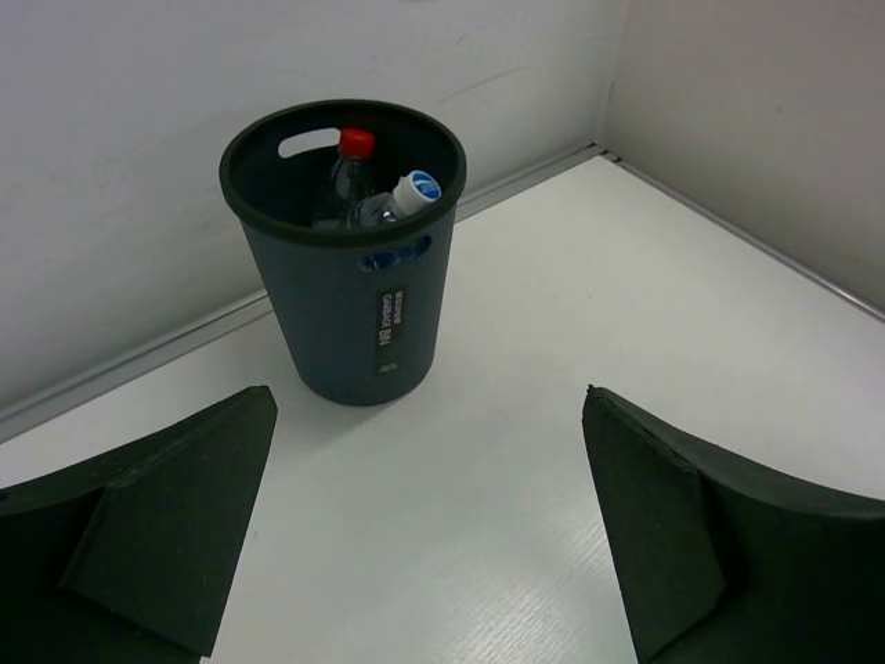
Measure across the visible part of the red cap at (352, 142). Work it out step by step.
True size ≈ 3.1 cm
Edges: (340, 140), (374, 147)
Size in the image = √((374 − 340)² + (147 − 140)²) = 35 px
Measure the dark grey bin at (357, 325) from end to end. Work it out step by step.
True size ≈ 27.6 cm
Edges: (314, 104), (426, 370)
Size in the image = √((426 − 314)² + (370 − 104)²) = 289 px
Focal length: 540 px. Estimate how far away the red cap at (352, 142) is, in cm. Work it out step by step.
Distance = focal length × true size / size in the image = 540 × 3.1 / 35 = 47.8 cm
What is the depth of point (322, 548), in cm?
47.2
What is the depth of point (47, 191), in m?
0.49
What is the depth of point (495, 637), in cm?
43.2
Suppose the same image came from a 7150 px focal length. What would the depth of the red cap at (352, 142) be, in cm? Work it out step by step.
Distance = focal length × true size / size in the image = 7150 × 3.1 / 35 = 633.3 cm
